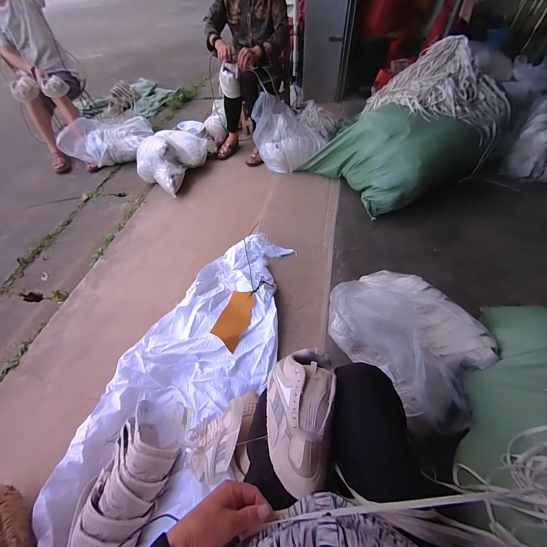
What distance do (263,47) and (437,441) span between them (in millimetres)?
1998

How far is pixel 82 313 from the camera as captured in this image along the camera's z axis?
1128mm

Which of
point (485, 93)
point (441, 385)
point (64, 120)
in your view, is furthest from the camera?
point (64, 120)

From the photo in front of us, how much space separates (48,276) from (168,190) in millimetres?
790

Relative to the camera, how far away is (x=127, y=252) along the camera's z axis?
4.524 feet

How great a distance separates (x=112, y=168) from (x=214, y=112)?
3.016ft

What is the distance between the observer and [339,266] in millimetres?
1173

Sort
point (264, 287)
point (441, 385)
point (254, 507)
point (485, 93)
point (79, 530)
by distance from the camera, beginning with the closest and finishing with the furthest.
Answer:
point (254, 507), point (79, 530), point (441, 385), point (264, 287), point (485, 93)

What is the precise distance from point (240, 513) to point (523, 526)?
0.51m

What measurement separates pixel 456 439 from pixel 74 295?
5.147 feet

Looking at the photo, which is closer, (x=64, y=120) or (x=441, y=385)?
(x=441, y=385)

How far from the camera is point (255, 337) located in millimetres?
968

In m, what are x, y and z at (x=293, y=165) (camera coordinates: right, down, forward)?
(0.125, -0.667, 1.582)

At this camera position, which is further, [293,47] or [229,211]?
[293,47]

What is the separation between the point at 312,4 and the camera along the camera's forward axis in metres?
1.82

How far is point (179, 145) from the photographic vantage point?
5.422 feet

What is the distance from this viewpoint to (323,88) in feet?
7.28

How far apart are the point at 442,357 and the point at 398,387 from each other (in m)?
0.18

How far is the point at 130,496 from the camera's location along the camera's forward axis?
2.107 ft

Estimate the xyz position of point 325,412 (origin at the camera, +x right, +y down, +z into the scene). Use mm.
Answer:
(92, 247, 452)

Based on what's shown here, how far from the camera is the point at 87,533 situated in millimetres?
571

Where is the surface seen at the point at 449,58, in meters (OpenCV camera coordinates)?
(0.890, -1.089, 1.289)

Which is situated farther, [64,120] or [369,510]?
[64,120]
